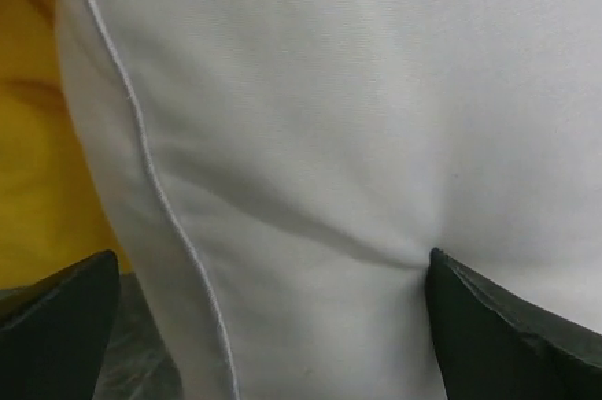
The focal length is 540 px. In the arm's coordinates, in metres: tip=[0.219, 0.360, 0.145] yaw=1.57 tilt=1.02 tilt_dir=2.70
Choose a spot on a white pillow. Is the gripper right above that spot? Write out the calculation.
White pillow: pixel (333, 76)
Spot straight below the gripper: (269, 266)
Gap right in the image ≈ -0.004 m
Gap up in the image ≈ 0.045 m
Image right, in the arm's axes = (cos(yaw), sin(yaw)) = (cos(1.57), sin(1.57)) = (0.001, 1.000)
Image up, in the arm's axes = (-sin(yaw), cos(yaw)) = (-1.000, 0.001)
Move = gap right × image right + gap up × image up = -0.004 × (0.001, 1.000) + 0.045 × (-1.000, 0.001) = (-0.045, -0.004) m
New position = tip + move = (0.219, 0.360) + (-0.045, -0.004) = (0.174, 0.356) m
Length of the move = √((-0.045)² + (-0.004)²) = 0.045 m
Lined up (within 0.02 m)? 0.045 ≥ 0.02, so no
